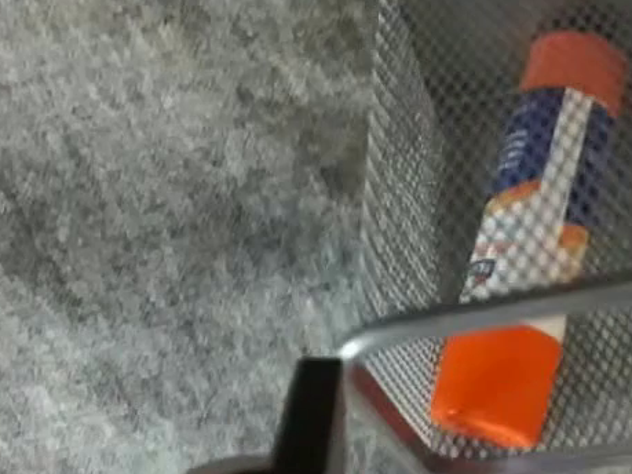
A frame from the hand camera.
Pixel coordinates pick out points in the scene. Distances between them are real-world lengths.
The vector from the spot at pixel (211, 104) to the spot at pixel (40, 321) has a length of 86 mm.
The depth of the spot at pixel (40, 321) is 306 mm.
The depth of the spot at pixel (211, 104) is 275 mm.
